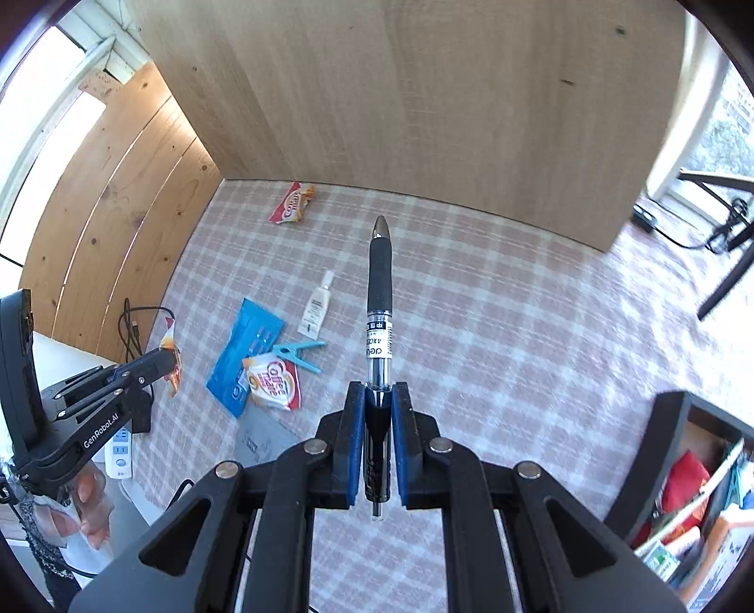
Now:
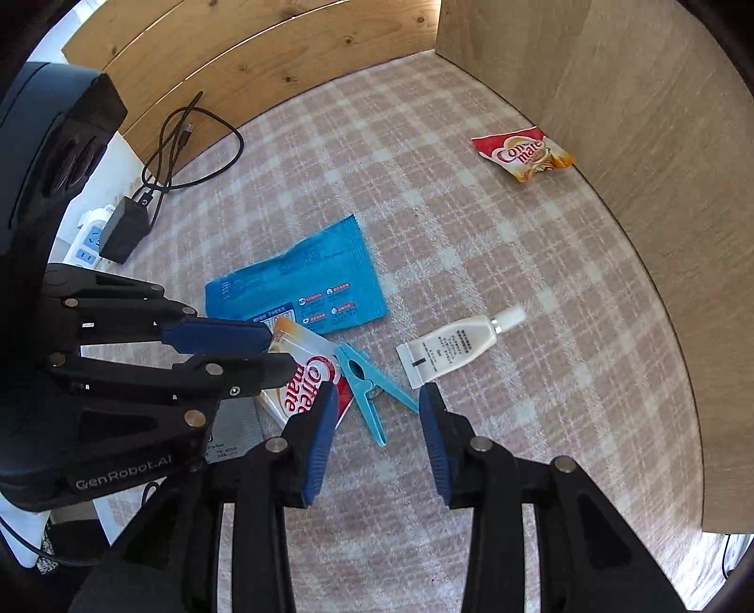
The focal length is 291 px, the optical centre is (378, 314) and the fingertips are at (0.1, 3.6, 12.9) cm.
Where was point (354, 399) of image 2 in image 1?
[295, 364]
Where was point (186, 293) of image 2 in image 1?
[199, 399]
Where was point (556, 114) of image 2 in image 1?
[294, 164]
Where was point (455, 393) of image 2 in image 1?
[333, 326]
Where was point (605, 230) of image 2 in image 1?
[354, 198]
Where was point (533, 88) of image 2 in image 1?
[275, 159]
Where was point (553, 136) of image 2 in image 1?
[303, 177]
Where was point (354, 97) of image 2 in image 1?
[206, 244]
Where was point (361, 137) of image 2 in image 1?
[224, 262]
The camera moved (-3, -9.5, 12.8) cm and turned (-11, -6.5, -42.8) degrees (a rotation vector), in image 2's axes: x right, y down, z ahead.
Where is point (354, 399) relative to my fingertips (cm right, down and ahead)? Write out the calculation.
In image 1: (295, 364)
Lens distortion: small
With the camera's turn undone = (295, 364) rotated by (11, 6.5, 42.8) degrees = (335, 256)
Shift in y = 256 - 399 = -143 px
Pixels from centre = 256 - 314 = -58 px
Depth = (focal length · move down - pixels from centre · move ahead) / shift = (291 · (-9.5) - (-58) · 12.8) / (-143) = (-2764.5 - (-742.4)) / (-143) = -2022.1 / (-143) = 14.1 cm
Right of the camera = (x - centre x) · depth / focal length = (354 - 378) · 14.1 / 291 = -1.2 cm
Down from the camera = (y - centre y) · depth / focal length = (399 - 314) · 14.1 / 291 = 4.1 cm
From the fingertips = (right, down, depth) - fingertips = (-1.2, 4.1, 14.1) - (0.1, 3.6, 12.9) = (-1.3, 0.5, 1.2) cm
Between the fingers? maybe
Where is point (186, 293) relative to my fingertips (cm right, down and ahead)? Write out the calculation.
In image 1: (199, 399)
Lens distortion: too large to triangulate
Estimated depth ≈ 18.5 cm
Right of the camera ≈ -14.5 cm
Down from the camera ≈ -1.6 cm
From the fingertips = (right, down, depth) - fingertips = (-14.5, -1.6, 18.5) - (0.1, 3.6, 12.9) = (-14.6, -5.2, 5.6) cm
Between the fingers? no
